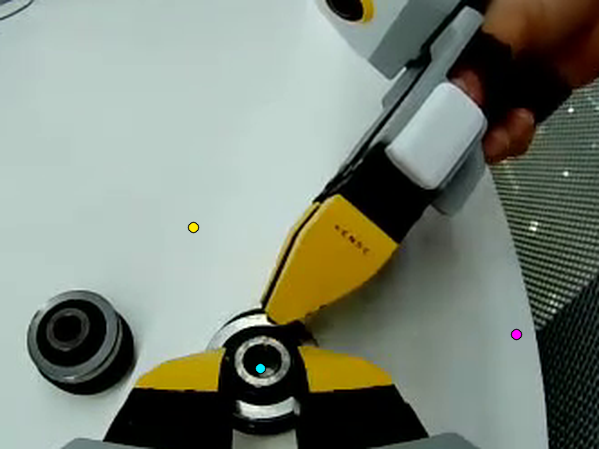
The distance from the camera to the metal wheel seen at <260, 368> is 129 mm.
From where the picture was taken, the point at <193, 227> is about 195 mm away.
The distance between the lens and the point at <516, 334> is 154 mm.
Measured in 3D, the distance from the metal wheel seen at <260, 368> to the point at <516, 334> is 117 mm.
